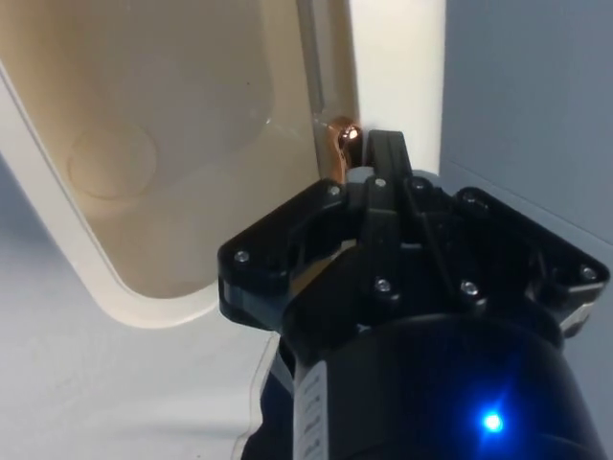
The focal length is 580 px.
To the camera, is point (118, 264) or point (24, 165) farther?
point (118, 264)

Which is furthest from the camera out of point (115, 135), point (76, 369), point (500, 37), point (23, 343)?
point (500, 37)

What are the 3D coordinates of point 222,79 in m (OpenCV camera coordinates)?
(-0.074, -0.140, 0.507)

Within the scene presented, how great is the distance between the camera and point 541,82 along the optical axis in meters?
1.02

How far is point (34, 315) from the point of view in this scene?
1.676ft

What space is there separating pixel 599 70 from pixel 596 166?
15.8 cm

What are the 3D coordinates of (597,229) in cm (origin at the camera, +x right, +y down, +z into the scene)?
(50.7, -1.9, 103.3)

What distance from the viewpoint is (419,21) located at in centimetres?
24.9

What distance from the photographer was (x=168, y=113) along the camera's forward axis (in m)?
0.49

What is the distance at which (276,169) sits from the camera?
52.6 cm

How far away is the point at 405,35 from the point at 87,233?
8.36 inches

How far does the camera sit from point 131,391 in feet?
2.07

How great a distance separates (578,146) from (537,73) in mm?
145

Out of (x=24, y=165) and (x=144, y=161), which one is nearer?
(x=24, y=165)

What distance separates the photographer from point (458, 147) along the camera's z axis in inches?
47.74

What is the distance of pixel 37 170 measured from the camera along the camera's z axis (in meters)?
0.30

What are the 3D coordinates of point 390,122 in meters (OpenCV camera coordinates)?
(0.037, -0.053, 0.263)

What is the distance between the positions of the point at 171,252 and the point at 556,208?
0.84 metres

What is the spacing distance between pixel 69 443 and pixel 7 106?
443 millimetres

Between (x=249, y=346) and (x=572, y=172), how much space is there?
670mm

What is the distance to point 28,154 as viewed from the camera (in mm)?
299

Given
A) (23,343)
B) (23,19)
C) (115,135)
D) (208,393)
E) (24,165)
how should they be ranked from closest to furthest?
(24,165)
(23,19)
(115,135)
(23,343)
(208,393)
